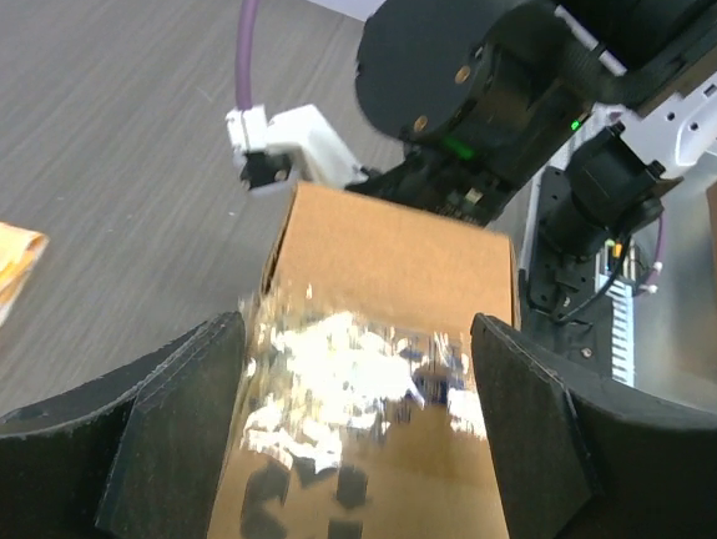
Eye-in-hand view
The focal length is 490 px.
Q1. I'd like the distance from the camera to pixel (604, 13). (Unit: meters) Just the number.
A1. 0.19

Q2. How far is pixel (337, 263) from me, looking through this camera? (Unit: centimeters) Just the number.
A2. 17

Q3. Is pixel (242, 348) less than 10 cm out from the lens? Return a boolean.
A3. False

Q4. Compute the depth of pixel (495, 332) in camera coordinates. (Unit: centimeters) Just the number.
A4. 12

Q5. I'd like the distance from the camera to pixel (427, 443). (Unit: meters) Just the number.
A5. 0.14

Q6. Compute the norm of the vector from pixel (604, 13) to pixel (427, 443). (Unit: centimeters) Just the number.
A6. 18

